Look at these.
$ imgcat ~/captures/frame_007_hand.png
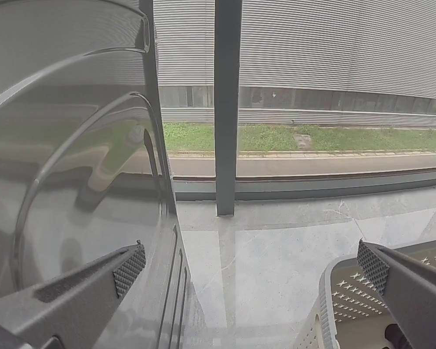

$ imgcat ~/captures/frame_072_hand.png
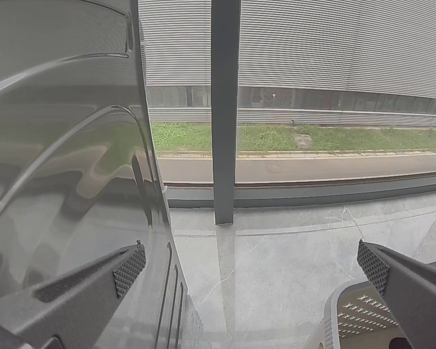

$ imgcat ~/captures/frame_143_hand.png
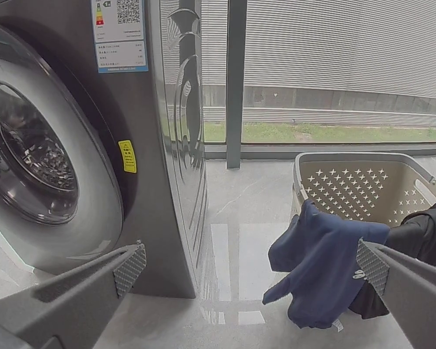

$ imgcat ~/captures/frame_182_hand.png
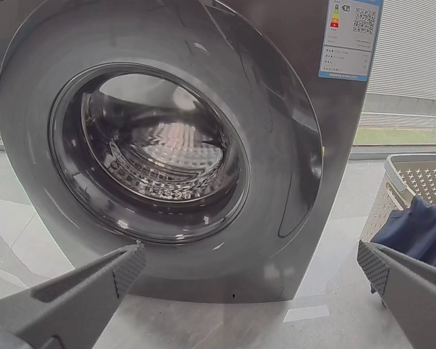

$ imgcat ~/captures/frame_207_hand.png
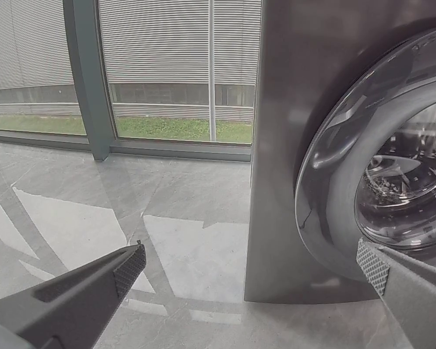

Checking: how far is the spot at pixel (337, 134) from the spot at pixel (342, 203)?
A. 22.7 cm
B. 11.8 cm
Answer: B
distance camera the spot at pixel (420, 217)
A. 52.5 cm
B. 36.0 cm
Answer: B
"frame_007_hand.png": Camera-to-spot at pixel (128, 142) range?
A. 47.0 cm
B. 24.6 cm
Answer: B
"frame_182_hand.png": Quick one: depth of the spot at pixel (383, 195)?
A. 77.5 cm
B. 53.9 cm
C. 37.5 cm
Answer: B
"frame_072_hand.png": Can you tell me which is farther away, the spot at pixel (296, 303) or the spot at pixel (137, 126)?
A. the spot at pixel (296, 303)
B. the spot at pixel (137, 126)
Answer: A
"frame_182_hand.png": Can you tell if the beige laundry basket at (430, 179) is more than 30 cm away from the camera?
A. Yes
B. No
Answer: A
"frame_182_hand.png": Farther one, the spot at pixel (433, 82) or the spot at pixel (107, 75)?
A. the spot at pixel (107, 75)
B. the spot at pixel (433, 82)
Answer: B
